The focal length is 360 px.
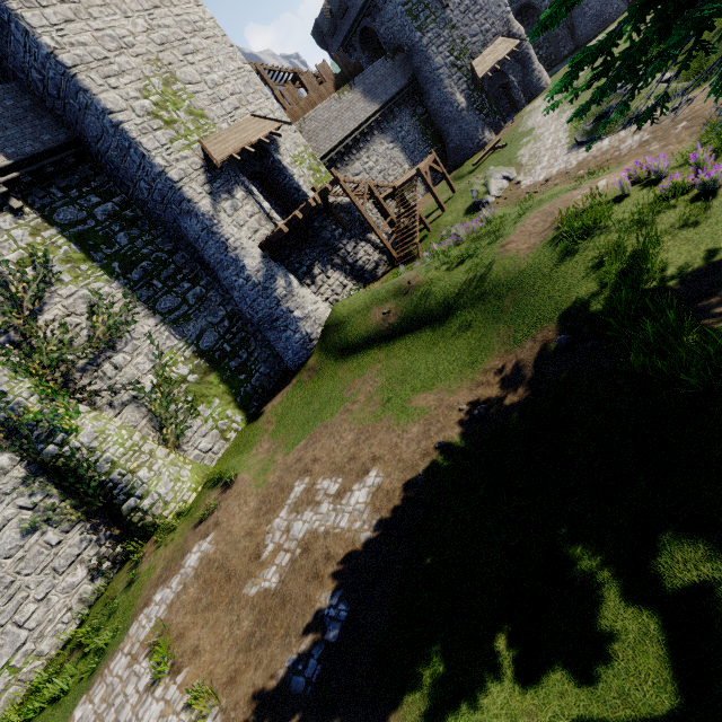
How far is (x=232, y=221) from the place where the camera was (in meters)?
17.1

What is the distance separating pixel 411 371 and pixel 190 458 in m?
10.9

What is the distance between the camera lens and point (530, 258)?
11094 millimetres

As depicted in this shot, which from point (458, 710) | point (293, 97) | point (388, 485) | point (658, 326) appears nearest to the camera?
point (458, 710)

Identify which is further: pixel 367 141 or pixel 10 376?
pixel 367 141

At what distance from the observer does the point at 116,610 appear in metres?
11.8

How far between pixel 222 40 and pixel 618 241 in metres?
22.2

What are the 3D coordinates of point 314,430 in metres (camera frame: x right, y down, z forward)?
(-1.83, 2.72, 14.13)

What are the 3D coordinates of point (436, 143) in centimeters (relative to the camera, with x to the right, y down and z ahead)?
(671, -1942, 3228)

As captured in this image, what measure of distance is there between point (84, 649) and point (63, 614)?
1961 mm

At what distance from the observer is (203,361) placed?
1772 centimetres

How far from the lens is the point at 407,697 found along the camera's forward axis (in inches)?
208

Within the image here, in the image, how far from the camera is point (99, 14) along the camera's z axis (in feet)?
48.9

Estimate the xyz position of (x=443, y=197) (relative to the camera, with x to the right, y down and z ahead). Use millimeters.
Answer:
(6227, -12242, 27109)

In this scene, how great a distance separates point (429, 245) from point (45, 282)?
724 inches

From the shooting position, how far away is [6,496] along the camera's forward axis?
12.2m

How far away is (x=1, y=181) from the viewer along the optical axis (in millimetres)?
13570

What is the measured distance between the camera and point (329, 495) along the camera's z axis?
10195mm

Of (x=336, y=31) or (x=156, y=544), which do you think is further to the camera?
(x=336, y=31)

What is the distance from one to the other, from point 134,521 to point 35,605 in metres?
3.47

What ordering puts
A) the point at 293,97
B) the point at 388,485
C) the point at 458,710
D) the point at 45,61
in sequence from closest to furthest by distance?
the point at 458,710
the point at 388,485
the point at 45,61
the point at 293,97

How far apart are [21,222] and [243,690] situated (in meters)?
17.5
